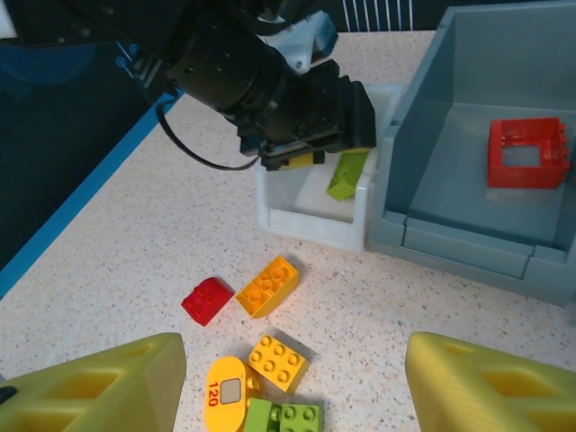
Relative to the gripper, the grey container at (499, 62) is on the right.
The gripper's remaining advance to be level with the grey container at (499, 62) is 13.2 inches.
The green brick at (299, 418) sits 8.8 inches from the gripper's fingertips.
Along where the gripper points, the separation between its tips and the white bin at (291, 191) is 12.6 inches.
